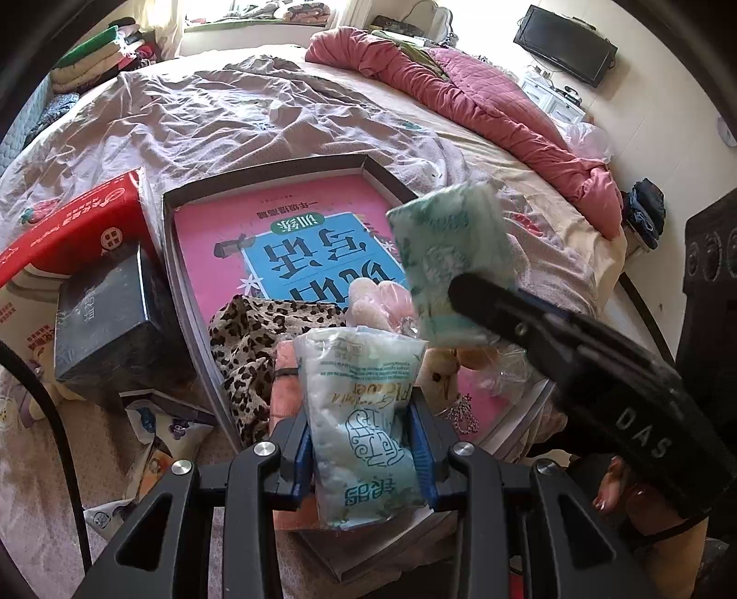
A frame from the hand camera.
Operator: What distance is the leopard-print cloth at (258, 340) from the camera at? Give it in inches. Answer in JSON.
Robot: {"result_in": 5.8}
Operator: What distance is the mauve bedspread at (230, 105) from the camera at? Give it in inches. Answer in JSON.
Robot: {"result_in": 14.2}
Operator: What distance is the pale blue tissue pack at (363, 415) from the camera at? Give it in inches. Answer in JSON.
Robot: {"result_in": 3.8}
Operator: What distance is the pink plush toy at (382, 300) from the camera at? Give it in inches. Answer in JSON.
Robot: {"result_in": 7.0}
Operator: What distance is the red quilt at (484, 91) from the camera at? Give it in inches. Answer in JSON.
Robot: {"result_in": 22.3}
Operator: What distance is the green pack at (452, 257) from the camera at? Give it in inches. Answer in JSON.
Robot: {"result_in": 4.5}
